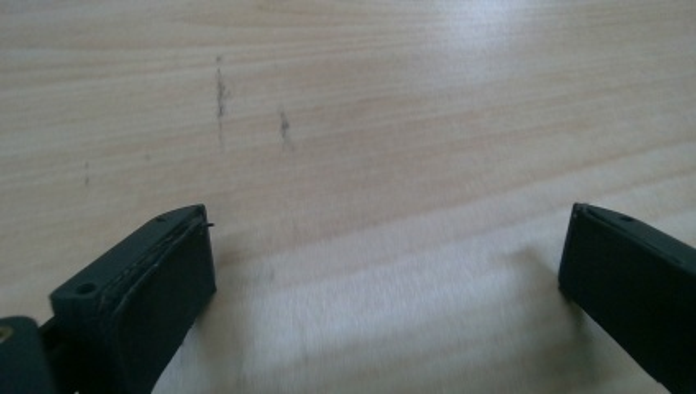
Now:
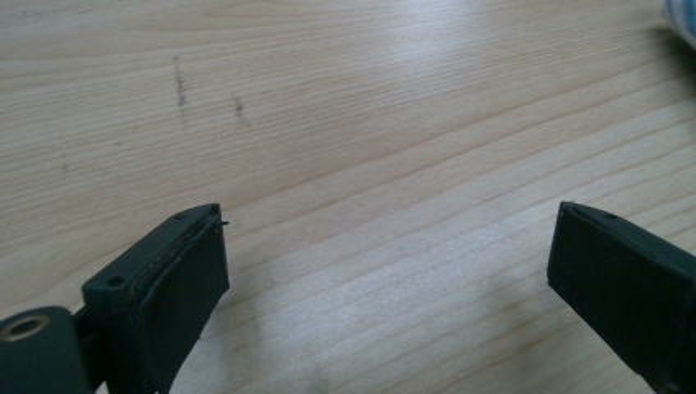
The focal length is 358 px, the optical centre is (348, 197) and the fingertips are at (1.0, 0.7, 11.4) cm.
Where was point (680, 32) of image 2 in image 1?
out of view
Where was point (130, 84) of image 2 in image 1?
[166, 86]
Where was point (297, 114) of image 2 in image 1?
[352, 139]
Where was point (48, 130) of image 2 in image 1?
[74, 134]
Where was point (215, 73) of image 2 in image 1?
[262, 79]
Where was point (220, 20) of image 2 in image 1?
[273, 17]
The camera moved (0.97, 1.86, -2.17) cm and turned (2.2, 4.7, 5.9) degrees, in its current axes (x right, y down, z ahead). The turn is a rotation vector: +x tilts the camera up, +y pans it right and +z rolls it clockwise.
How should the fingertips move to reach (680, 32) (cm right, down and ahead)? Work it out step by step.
In image 1: out of view, so can't triangulate
Estimated depth: about 14.9 cm
Right of the camera = (x - centre x) * depth / focal length = (680 - 348) * 14.9 / 358 = 13.8 cm
Down from the camera = (y - centre y) * depth / focal length = (32 - 197) * 14.9 / 358 = -6.9 cm
From the fingertips = (right, down, depth) - fingertips = (13.8, -6.9, 14.9) - (1.0, 0.7, 11.4) = (12.8, -7.6, 3.5) cm
Is that point where the fingertips would close? no
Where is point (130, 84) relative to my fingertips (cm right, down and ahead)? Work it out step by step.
In image 1: (166, 86)
Lens distortion: small
Corrected for the turn = (166, 86) rotated by (-2.2, -4.7, -5.9) degrees = (119, 117)
Shift in y = 117 - 84 = 33 px
Pixels from centre = 117 - 197 = -80 px
Depth = (focal length * move down - pixels from centre * move ahead) / shift = (358 * 1.86 - (-80) * (-2.17)) / 33 = (665.88 - 173.6) / 33 = 492.28 / 33 = 14.9 cm
Right of the camera: about -9.2 cm
Down from the camera: about -4.8 cm
From the fingertips = (right, down, depth) - fingertips = (-9.2, -4.8, 14.9) - (1.0, 0.7, 11.4) = (-10.2, -5.5, 3.5) cm
Is that point where the fingertips would close? no
